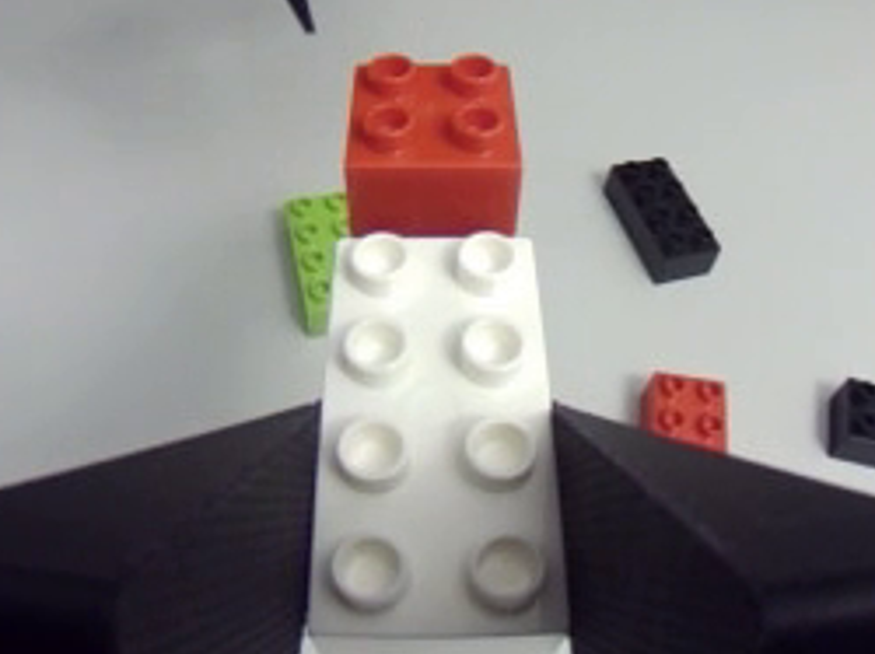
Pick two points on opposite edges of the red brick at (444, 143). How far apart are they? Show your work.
Physical size: about 3.3 cm
Opposite edges: (348, 143), (519, 143)
Size in the image = 519 - 348 = 171 px
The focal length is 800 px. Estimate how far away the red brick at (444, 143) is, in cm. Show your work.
Distance = focal length * physical size / size in the image = 800 * 3.3 / 171 = 15.4 cm
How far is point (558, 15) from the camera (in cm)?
51.7
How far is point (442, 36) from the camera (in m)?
0.49
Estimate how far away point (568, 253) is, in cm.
37.3
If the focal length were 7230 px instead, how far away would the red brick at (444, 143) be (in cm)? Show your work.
Distance = focal length * physical size / size in the image = 7230 * 3.3 / 171 = 139.5 cm
